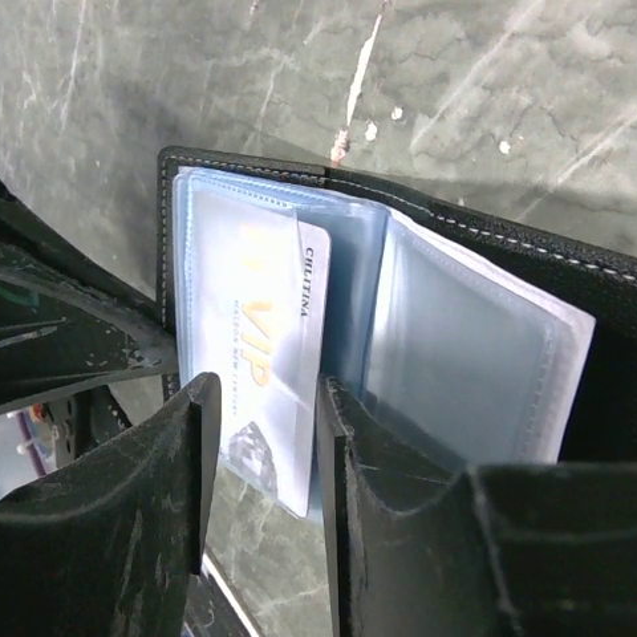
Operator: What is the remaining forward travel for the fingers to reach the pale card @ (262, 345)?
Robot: It's 1.6 cm.
